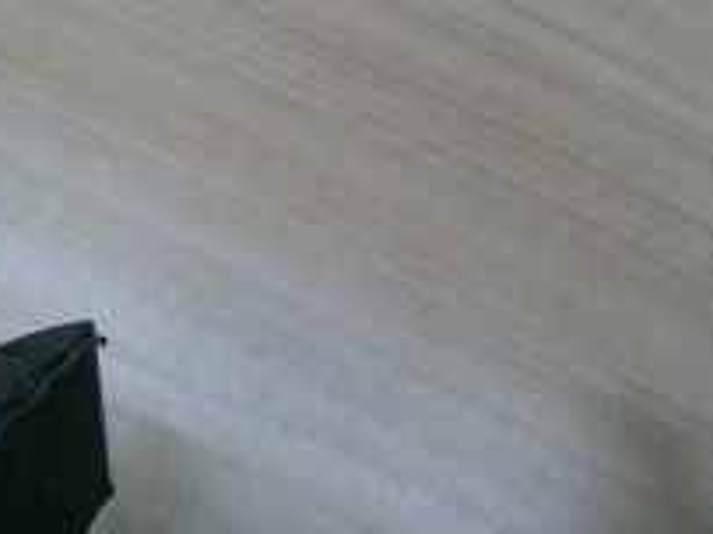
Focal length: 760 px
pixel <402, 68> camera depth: 13.7 centimetres
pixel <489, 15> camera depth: 14.3 centimetres
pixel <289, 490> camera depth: 10.7 centimetres
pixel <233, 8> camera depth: 14.2 centimetres
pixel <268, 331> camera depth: 11.7 centimetres
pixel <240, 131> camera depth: 13.1 centimetres
